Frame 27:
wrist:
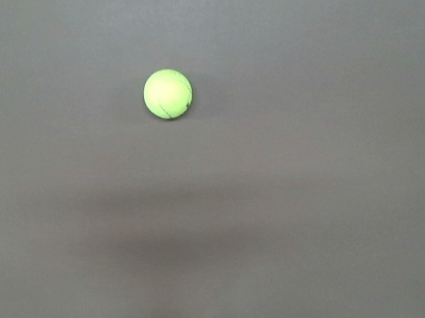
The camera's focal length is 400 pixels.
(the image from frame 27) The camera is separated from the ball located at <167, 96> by 53.3 centimeters.
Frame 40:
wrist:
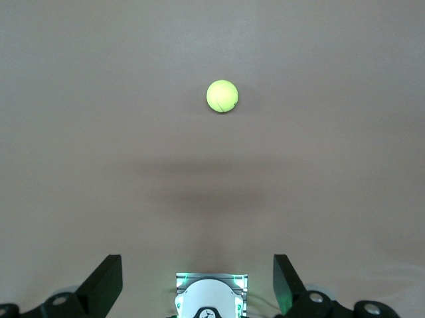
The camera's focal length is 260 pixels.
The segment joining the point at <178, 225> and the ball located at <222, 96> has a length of 34.2 centimeters.
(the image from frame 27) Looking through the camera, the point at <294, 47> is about 58.4 centimeters away.
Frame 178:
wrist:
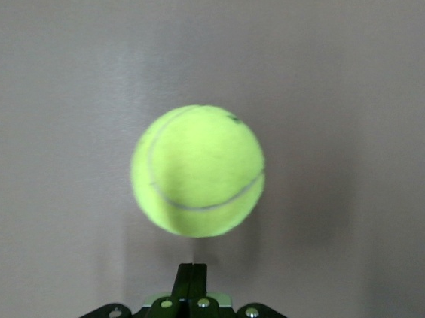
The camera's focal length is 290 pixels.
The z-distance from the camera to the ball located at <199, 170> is 12.3 centimeters.
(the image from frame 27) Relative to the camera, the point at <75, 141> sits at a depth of 58.7 centimeters.
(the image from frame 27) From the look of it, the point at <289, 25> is 57.8 centimeters from the camera.
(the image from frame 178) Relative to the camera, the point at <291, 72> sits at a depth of 17.6 centimeters.
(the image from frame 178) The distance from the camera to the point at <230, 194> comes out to 12.6 centimeters.
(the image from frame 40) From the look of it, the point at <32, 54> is 54.8 centimeters from the camera.
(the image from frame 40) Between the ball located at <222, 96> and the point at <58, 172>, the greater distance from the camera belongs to the point at <58, 172>.
